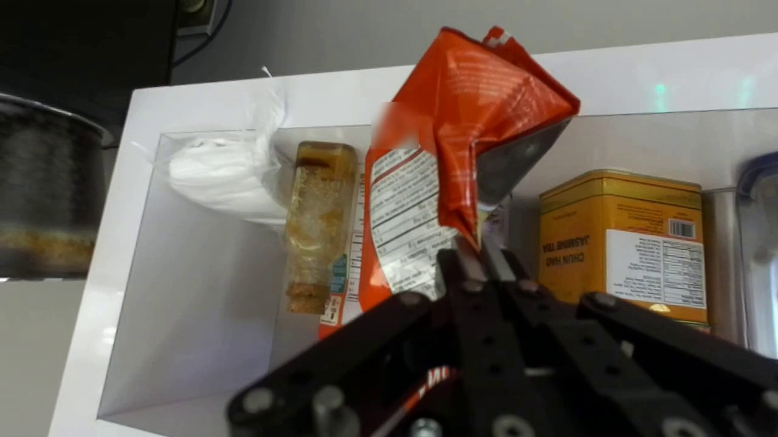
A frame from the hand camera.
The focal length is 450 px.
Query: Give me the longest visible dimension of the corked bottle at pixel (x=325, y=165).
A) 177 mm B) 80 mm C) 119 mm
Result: C)
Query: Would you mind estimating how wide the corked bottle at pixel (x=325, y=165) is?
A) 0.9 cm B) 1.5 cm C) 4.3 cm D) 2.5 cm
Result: C)
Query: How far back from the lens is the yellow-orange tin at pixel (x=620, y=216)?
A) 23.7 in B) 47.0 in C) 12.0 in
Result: C)
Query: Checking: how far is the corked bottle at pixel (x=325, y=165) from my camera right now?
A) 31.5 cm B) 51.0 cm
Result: A)
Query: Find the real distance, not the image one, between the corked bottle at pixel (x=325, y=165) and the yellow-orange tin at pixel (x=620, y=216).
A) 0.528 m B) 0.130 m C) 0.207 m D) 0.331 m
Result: C)
